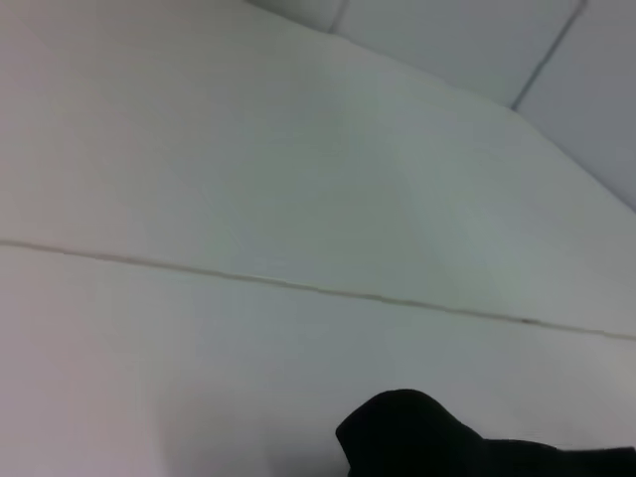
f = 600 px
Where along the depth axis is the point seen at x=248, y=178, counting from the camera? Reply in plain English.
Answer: From where the picture was taken, the point seen at x=248, y=178 is about 15.5 inches away.
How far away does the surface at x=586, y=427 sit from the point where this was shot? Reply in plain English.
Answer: The surface at x=586, y=427 appears at a camera distance of 13.5 inches.
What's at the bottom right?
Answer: It's a plain black shape with a rounded top, too dark to identify.
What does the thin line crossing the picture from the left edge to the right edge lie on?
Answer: a plain whitish surface
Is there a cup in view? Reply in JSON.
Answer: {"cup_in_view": false}
